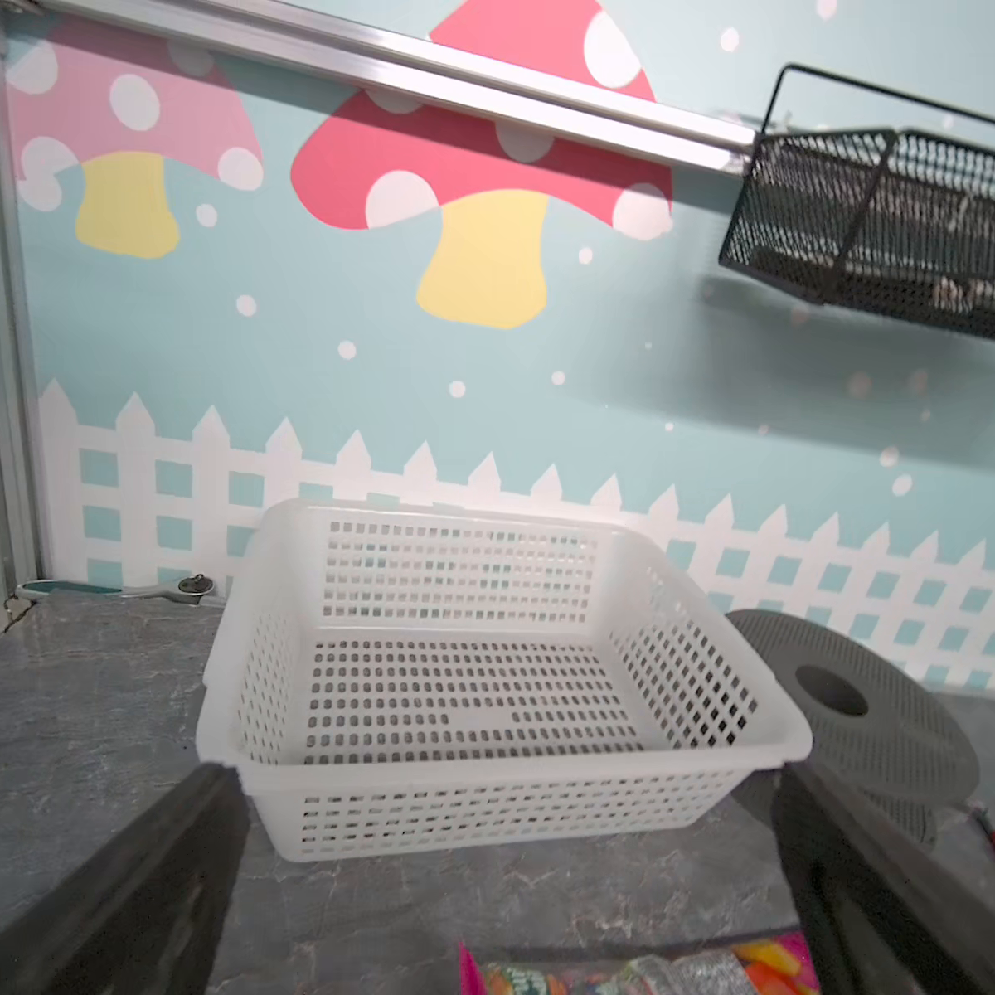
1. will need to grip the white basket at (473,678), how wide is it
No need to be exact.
14 inches
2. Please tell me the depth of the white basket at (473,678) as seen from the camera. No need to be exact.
19 inches
